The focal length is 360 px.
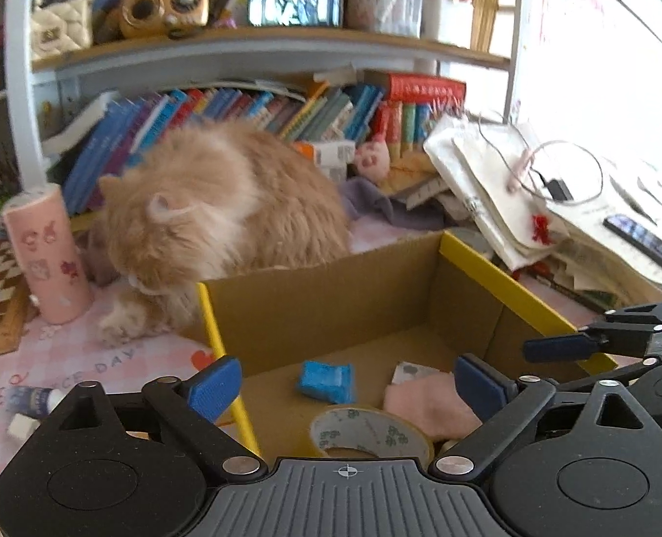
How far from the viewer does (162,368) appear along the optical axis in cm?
33.2

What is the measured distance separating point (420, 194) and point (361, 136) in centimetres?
18.1

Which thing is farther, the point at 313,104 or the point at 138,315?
the point at 313,104

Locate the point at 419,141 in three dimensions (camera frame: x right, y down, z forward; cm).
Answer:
(19.3, -28.2, 75.7)

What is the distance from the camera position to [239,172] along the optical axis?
384 mm

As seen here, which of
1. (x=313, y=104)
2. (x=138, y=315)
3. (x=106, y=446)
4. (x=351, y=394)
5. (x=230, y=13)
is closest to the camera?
(x=106, y=446)

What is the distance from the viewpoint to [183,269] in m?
0.331

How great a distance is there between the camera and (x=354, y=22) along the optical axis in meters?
0.520

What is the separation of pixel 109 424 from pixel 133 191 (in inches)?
11.88

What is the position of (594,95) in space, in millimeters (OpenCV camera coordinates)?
(1146, -772, 1158)

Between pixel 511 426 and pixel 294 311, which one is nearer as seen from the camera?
pixel 511 426

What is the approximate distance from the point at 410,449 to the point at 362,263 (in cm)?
16.1

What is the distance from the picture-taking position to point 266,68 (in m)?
0.675

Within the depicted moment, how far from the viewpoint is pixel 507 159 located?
1.905ft

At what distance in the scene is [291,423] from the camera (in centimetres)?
28.9

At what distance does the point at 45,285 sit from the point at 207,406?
0.386 meters

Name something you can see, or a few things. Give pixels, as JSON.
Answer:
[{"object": "eraser", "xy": [24, 427]}, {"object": "glue tube", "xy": [31, 398]}]

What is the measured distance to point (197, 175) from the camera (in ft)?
1.118
